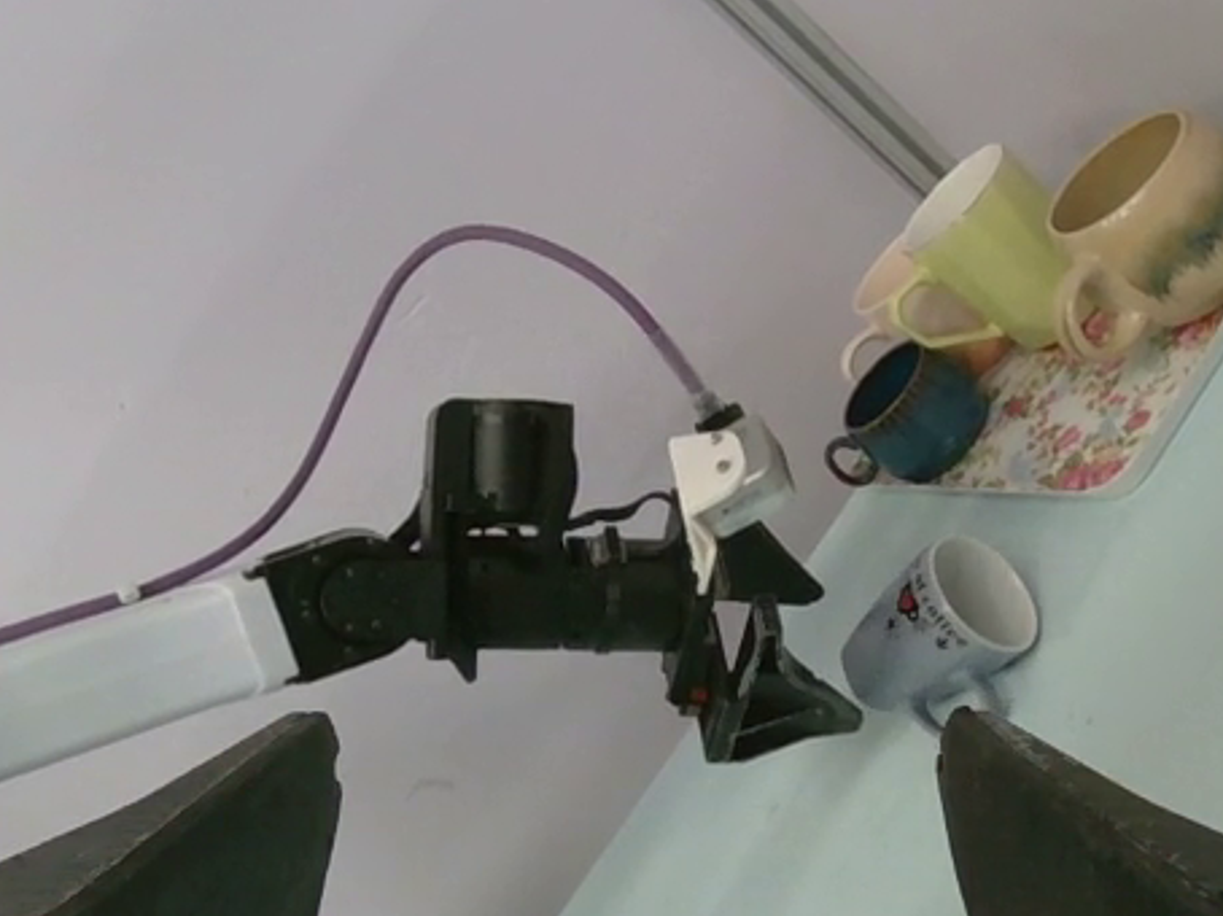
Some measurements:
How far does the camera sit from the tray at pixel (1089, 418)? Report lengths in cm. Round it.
About 65 cm.

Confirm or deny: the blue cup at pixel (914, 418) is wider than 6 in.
Nope.

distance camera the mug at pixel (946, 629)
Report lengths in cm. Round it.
About 57 cm.

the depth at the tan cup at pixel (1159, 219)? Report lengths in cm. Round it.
About 57 cm.

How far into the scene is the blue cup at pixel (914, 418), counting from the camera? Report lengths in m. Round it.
About 0.73 m.

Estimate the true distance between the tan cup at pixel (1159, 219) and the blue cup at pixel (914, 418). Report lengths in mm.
About 197 mm.

